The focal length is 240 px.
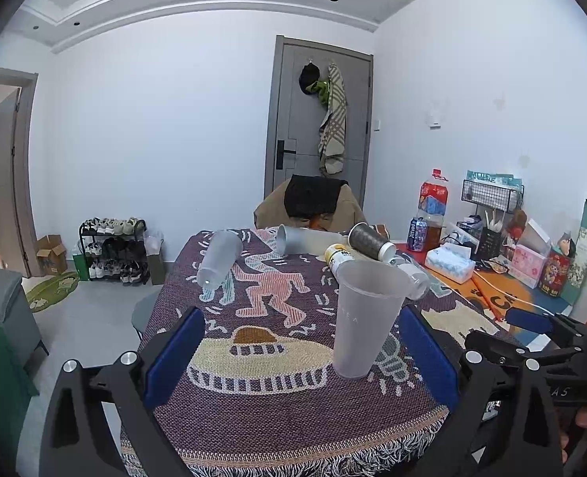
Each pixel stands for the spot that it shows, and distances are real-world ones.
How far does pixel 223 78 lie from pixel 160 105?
1.828 feet

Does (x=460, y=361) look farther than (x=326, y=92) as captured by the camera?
No

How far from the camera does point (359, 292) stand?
233mm

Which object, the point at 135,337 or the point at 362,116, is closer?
the point at 135,337

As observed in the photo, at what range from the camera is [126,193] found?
1703 millimetres

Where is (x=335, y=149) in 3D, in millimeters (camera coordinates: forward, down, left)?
(1811, -701, -325)

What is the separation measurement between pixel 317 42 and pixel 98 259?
2.672 meters

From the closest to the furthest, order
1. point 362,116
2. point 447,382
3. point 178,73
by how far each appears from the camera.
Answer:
point 447,382, point 178,73, point 362,116

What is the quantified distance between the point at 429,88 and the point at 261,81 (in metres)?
1.275

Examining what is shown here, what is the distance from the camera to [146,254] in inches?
69.19

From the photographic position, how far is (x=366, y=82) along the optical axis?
181.3 centimetres

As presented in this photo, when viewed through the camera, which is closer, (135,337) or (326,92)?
(135,337)

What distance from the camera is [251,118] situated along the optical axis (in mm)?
1755

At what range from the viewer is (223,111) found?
1686 mm

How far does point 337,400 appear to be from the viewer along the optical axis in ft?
0.844

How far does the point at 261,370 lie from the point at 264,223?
1.078 meters

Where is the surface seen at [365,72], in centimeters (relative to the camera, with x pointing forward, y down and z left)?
(178.0, -152.1, -64.7)

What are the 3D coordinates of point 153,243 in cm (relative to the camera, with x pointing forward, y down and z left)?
(175.3, 3.8, 114.7)

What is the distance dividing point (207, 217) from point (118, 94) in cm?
143.0

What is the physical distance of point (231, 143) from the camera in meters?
1.794

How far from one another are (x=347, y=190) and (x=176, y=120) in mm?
1465

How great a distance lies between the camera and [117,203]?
1.706 metres

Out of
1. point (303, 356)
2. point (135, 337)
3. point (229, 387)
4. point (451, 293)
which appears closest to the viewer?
point (229, 387)
